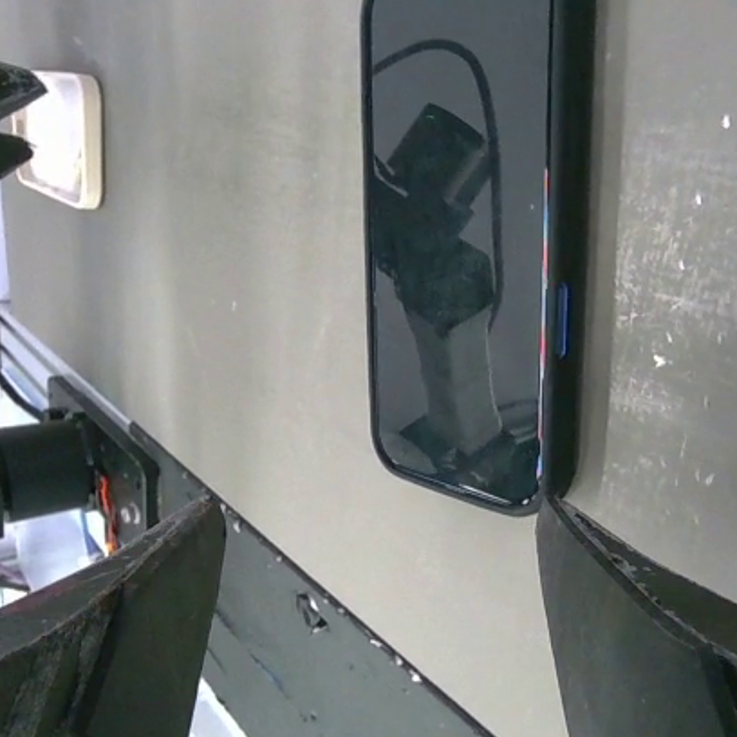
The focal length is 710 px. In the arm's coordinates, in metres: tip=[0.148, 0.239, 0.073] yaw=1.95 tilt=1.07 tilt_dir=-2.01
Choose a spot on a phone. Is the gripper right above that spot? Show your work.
Phone: pixel (477, 64)
Going straight down, the gripper lands at: (542, 475)
Gap right in the picture ≈ -0.022 m
Gap up in the picture ≈ 0.102 m
Picture right, in the arm's axes = (cos(yaw), sin(yaw)) = (cos(1.95), sin(1.95)) = (-0.370, 0.929)
Picture up, in the arm's axes = (-sin(yaw), cos(yaw)) = (-0.929, -0.370)
Move = gap right × picture right + gap up × picture up = -0.022 × (-0.370, 0.929) + 0.102 × (-0.929, -0.370) = (-0.087, -0.058) m
New position = tip + move = (0.148, 0.239) + (-0.087, -0.058) = (0.061, 0.181) m
Distance to move = √((-0.087)² + (-0.058)²) = 0.105 m
Lined up (within 0.02 m)? 0.105 ≥ 0.02, so no
